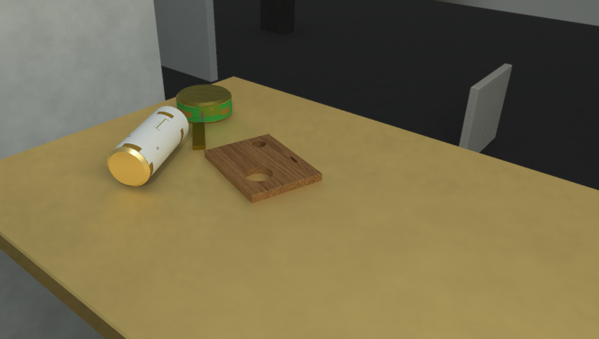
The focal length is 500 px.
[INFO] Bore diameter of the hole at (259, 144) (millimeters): 19 millimeters
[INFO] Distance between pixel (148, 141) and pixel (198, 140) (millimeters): 105 millimeters
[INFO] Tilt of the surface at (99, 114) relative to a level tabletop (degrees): 90 deg
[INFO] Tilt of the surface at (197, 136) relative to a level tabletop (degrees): 0 deg
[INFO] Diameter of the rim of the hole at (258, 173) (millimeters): 35 millimeters
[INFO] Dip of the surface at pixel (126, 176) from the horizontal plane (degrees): 90 deg
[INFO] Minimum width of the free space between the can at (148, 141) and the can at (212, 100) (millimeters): 53 millimeters
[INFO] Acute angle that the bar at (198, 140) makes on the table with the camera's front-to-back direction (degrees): 11 deg
